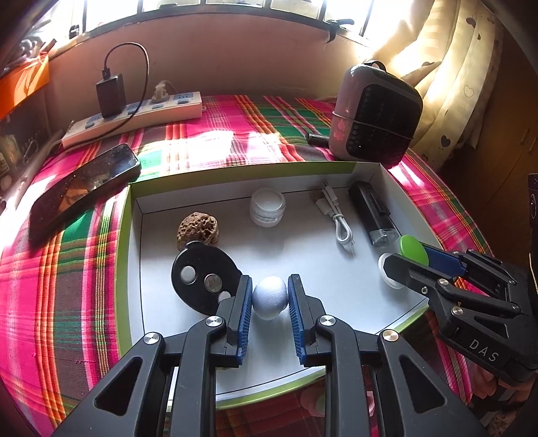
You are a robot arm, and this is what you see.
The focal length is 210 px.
Operator: To pan the camera from the round lime-green lid toward the power strip, which way should it turn, right or left?
Robot: Left.
Operator: Is a left pan the correct fix for the phone being off-centre?
Robot: Yes.
Operator: The gripper is over the power strip and must go to the round lime-green lid. Which way across the image should it move, right or left?
Robot: Right.
Operator: Suppose you tipped the photo onto its side so its top edge faced right. Which of the walnut or the power strip would sit nearer the right edge?
Robot: The power strip.
Operator: Taking horizontal pixel position as a number rising toward the right, does the phone score lower than the walnut?
Robot: Yes.
Operator: Measuring in pixels up from the bottom edge of the photo, is the power strip at a lesser height than the round lime-green lid?
Robot: No.
